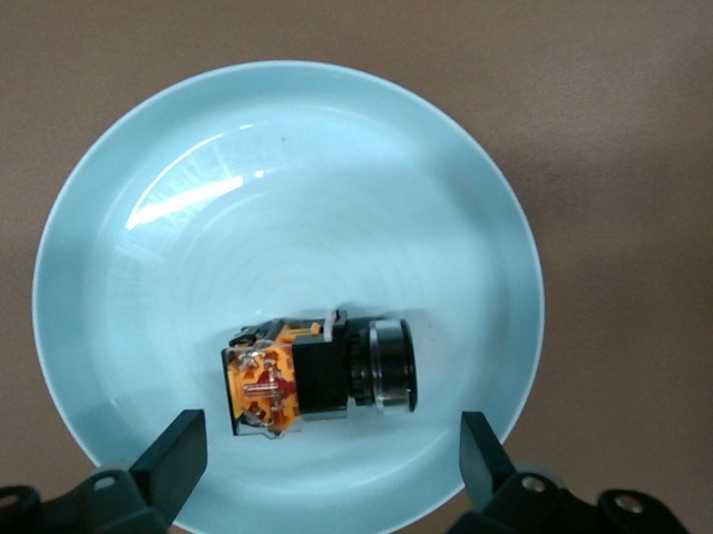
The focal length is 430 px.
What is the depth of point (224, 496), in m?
0.180
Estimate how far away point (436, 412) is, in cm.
18.1
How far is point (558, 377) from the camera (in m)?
0.187
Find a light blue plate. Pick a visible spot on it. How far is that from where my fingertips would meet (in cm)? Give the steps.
Where the fingertips would meet: at (333, 434), depth ≈ 16.4 cm
Light blue plate: at (263, 191), depth ≈ 16.5 cm
Forward = object depth − fingertip depth = 16.5 − 16.4 = 0.1 cm
Right of the fingertips ≈ -2.7 cm
Down from the fingertips ≈ -9.3 cm
Straight-line distance = √(forward² + right² + down²) = √(0.1² + (-2.7)² + (-9.3)²) = 9.7 cm
